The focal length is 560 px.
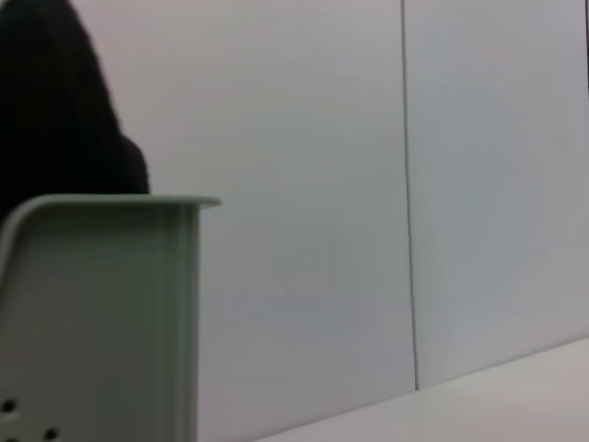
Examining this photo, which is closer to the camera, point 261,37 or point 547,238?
point 261,37

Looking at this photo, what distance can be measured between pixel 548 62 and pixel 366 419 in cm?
44.8

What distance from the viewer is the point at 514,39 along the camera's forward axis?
24.27 inches

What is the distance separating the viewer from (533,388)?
58.2 centimetres

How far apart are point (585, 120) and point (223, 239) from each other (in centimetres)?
49.4

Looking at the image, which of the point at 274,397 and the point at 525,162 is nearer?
the point at 274,397

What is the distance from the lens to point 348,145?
0.506 metres

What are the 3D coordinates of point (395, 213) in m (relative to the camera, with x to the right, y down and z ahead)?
(0.104, -0.010, 0.543)

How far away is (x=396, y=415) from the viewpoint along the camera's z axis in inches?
20.77

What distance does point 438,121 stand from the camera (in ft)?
1.851

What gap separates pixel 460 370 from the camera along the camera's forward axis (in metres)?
0.607

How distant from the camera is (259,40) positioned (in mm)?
449

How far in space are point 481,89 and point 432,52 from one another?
79 millimetres

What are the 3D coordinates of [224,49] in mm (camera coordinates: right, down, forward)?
(-49, -134, 433)

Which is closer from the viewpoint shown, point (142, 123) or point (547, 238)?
point (142, 123)

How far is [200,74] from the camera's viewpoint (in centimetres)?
42.4

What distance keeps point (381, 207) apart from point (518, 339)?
0.853ft

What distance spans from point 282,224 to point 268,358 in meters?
0.116

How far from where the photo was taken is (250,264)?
0.464 m

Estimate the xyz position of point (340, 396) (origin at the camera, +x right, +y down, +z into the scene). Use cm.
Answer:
(4.8, 16.1, 52.4)

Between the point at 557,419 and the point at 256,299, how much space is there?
294 millimetres
